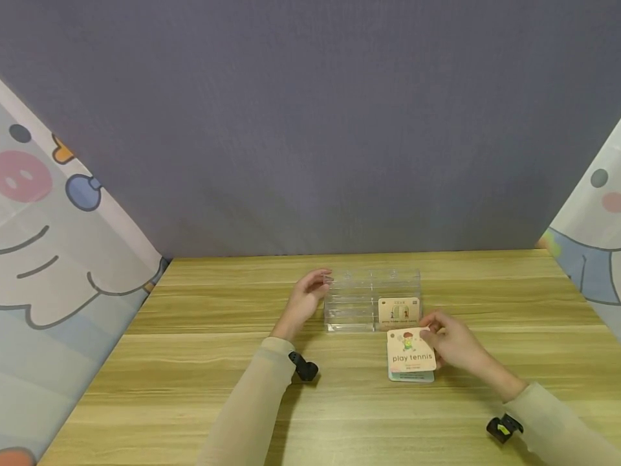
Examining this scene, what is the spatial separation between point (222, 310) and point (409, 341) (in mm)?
413

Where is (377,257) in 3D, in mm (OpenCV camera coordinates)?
(174, 71, 738)

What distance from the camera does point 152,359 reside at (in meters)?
0.614

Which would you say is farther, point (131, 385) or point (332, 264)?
point (332, 264)

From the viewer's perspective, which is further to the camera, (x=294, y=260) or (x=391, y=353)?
(x=294, y=260)

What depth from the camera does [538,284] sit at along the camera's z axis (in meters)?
0.608

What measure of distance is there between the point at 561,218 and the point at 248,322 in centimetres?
75.4

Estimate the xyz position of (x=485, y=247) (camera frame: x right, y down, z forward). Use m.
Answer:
(0.447, 0.042, 0.695)

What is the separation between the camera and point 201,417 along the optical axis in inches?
20.12

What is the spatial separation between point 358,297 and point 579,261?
50.2cm

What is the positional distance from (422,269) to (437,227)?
4.79 inches

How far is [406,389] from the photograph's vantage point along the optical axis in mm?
490

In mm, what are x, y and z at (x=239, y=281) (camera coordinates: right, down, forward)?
(-170, 133, 743)

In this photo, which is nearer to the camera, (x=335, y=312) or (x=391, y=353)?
(x=391, y=353)

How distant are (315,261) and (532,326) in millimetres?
500

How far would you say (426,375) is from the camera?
499mm

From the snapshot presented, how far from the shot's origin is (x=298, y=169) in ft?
1.855

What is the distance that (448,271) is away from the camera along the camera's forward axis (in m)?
0.670

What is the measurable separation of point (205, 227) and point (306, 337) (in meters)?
0.369

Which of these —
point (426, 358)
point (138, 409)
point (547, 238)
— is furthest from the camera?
point (547, 238)

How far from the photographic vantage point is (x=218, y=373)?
577mm

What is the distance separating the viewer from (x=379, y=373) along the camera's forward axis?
1.700ft

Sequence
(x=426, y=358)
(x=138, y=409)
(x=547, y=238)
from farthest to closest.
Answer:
(x=547, y=238) > (x=138, y=409) > (x=426, y=358)
